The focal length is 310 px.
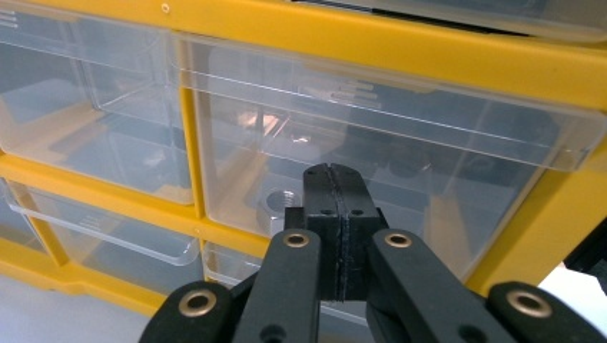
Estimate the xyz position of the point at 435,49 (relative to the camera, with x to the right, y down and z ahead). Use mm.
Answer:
(33, -30, 76)

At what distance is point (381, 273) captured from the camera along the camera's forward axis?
0.068m

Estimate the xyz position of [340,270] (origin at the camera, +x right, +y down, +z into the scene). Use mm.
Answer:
(10, 26, 82)

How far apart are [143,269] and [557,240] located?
217 mm

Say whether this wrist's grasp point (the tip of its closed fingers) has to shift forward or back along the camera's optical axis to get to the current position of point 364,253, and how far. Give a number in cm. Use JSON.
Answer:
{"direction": "back", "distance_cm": 3.1}

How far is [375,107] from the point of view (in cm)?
9.2

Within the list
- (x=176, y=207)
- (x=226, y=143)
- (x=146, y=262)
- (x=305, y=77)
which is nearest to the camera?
(x=305, y=77)

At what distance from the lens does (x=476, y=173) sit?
0.267 ft

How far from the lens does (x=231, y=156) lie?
0.405ft

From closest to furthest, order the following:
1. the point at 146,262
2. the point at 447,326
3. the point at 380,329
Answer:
the point at 447,326 < the point at 380,329 < the point at 146,262

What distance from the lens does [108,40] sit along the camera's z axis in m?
0.100

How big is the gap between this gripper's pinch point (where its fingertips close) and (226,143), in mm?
43

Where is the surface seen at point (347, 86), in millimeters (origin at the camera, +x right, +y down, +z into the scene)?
(13, -25, 91)

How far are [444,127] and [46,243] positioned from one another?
0.248m

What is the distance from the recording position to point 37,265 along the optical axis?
8.69 inches

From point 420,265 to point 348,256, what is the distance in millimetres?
21

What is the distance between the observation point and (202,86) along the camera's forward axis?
0.104 m

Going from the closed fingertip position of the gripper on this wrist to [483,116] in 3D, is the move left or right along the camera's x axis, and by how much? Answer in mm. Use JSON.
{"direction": "right", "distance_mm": 40}

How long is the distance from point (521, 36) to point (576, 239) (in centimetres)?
6.5

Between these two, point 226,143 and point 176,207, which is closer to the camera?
point 226,143

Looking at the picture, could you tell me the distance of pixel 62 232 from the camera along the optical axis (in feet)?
0.660

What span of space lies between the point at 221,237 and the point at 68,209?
0.090m

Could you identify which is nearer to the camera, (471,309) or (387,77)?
(471,309)

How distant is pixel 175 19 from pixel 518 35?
3.69 inches

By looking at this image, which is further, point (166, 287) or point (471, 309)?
point (166, 287)

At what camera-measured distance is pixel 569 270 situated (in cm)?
29.5

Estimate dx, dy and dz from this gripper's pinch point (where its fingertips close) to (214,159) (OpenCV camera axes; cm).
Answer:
(-4.5, -1.1, 1.4)
